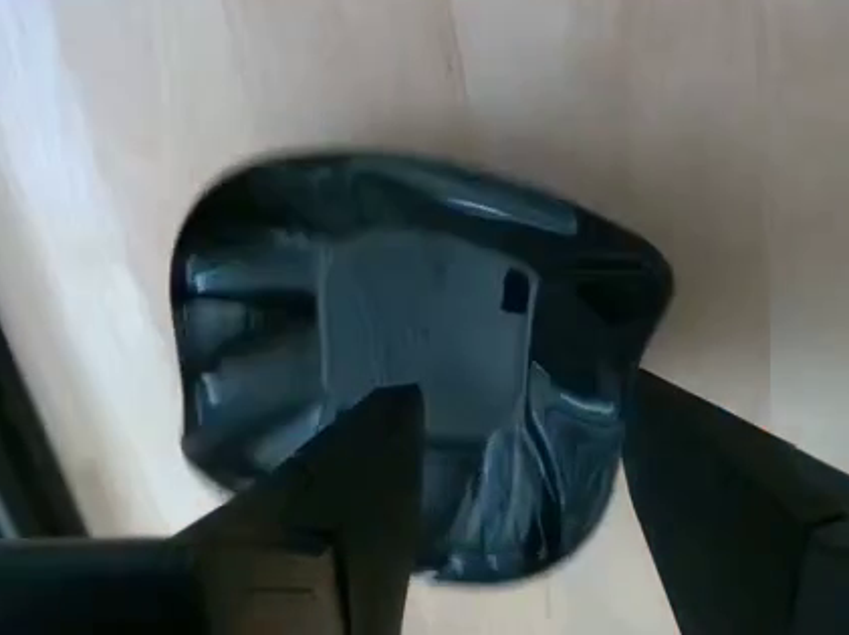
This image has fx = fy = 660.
Operator question: how far should I jog the arm left/right and up/down to center on the mini plate located at (406, 345)? Answer in m. Number only. Use signs: + is left and up.
Answer: +0.02, +0.01
